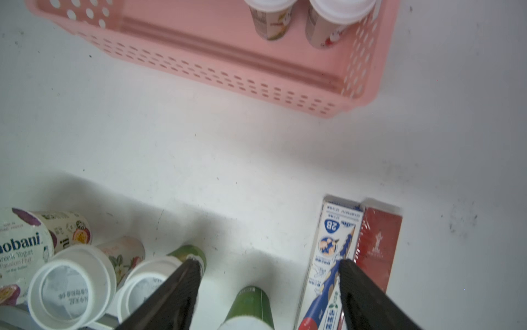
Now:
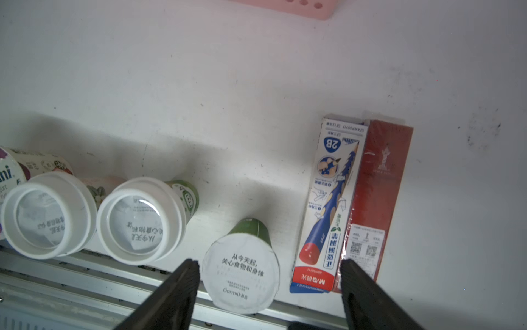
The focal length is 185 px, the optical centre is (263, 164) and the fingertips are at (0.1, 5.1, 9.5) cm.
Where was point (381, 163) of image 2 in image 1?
[375, 247]
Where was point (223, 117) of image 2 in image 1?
[235, 191]
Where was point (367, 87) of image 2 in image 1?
[363, 176]
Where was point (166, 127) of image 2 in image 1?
[183, 195]
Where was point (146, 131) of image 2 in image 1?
[164, 197]
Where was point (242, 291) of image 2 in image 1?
out of view
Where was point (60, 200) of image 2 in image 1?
[86, 276]
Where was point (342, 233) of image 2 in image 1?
[338, 310]
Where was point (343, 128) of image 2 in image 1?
[341, 212]
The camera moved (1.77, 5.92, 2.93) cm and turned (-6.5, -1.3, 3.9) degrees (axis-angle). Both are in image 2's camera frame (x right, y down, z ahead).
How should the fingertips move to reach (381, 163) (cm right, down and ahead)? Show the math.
Same point in image 1: (375, 247)
Lens distortion: small, but non-square pixels can throw off triangulation
Estimated depth ≈ 20.4 cm
Right of the camera = (x - centre x) · depth / focal length = (381 - 263) · 20.4 / 185 = 13.0 cm
Down from the camera = (y - centre y) · depth / focal length = (163 - 164) · 20.4 / 185 = -0.1 cm
From the fingertips = (right, down, depth) - fingertips = (13.0, -0.1, 20.4) - (0.1, 5.1, 9.5) = (12.9, -5.2, 10.9) cm
Would closing now pinch that exact spot? no
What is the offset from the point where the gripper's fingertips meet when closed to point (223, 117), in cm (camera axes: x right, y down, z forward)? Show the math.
Same point in image 1: (235, 191)
Lens distortion: small, but non-square pixels can throw off triangulation
Estimated depth ≈ 22.0 cm
Right of the camera ≈ -4.8 cm
Down from the camera ≈ -5.2 cm
From the fingertips = (right, down, depth) - fingertips = (-4.8, -5.2, 22.0) - (0.1, 5.1, 9.5) = (-4.9, -10.3, 12.5) cm
Would closing now pinch that exact spot? no
